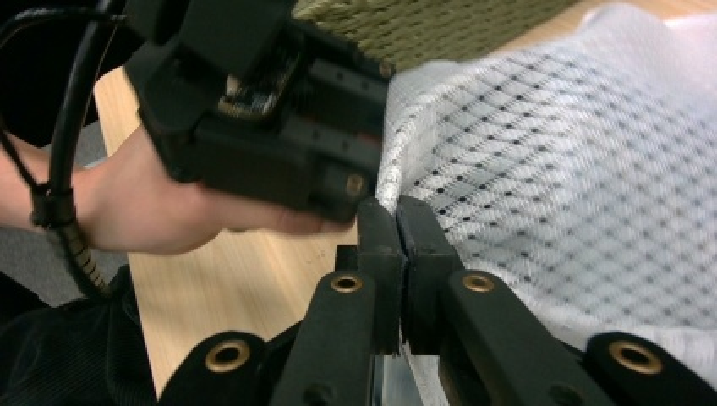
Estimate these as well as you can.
Need the farther of the spot at pixel (645, 308) and the spot at pixel (232, 19) from the camera. Reply in plain English.
The spot at pixel (645, 308), I'd say.
Camera-to-spot at pixel (333, 291) range? Reply in plain English.
Around 6.9 cm.
What's farther from the viewpoint: the spot at pixel (369, 82) or the spot at pixel (271, 315)? Reply in plain English.
The spot at pixel (271, 315), I'd say.
between the spot at pixel (188, 261) and the spot at pixel (147, 210) which is further from camera
Reply in plain English.
Looks like the spot at pixel (188, 261).
Please compute the straight-line distance between the spot at pixel (369, 82) and the spot at pixel (271, 315). Reply in plain English.
Somewhere around 17.6 cm.
